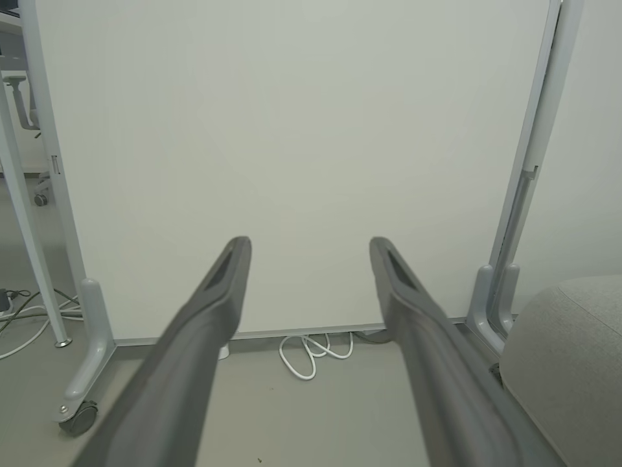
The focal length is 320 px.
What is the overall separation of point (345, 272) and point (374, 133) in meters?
0.330

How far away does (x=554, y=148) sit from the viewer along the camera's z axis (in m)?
0.712

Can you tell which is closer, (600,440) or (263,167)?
(600,440)

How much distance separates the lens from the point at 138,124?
60.1 centimetres

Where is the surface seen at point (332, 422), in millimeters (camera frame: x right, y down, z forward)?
(46, 395, 670)

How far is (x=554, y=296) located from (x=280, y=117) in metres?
0.605

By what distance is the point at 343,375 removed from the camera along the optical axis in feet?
2.579

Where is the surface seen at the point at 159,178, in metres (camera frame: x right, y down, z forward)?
(-0.305, -0.111, 0.644)

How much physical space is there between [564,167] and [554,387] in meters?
0.524

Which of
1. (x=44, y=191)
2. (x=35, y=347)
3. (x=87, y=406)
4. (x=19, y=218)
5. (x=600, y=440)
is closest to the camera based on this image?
(x=600, y=440)

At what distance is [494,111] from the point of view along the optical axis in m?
0.667

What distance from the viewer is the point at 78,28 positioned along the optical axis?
531 mm

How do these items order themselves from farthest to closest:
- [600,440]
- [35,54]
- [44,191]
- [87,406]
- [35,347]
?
[44,191] → [35,347] → [87,406] → [35,54] → [600,440]

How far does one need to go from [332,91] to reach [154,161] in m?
0.378

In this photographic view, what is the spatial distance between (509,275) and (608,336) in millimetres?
414

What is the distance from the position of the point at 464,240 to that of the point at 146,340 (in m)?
0.817

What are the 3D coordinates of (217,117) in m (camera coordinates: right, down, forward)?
(-0.180, -0.224, 0.611)

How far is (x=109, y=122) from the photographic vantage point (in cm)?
59.4

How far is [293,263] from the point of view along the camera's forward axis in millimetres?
749

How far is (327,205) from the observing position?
70.4 cm

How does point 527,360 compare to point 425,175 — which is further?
point 425,175

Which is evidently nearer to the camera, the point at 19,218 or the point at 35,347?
the point at 19,218

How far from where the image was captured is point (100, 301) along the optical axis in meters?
0.727
